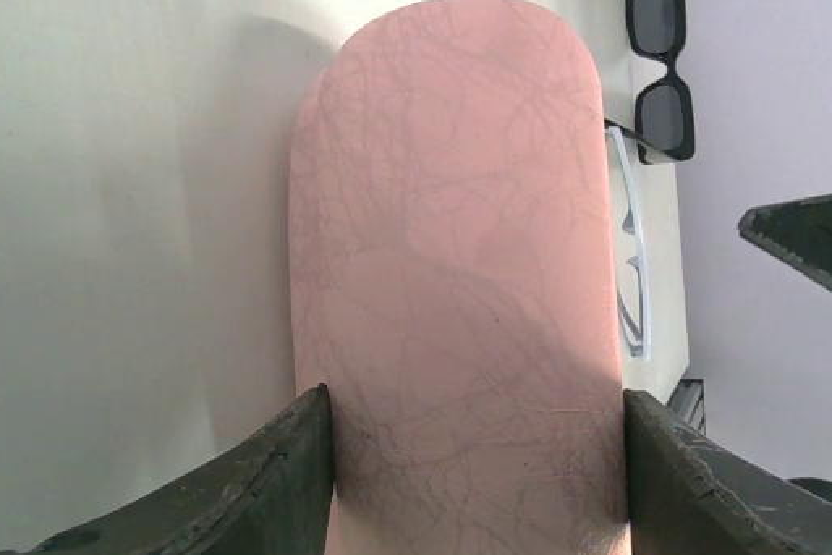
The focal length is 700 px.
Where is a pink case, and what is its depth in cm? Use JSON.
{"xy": [449, 178], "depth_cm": 13.4}
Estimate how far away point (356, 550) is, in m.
0.139
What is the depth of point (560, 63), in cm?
13.9
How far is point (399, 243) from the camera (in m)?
0.135
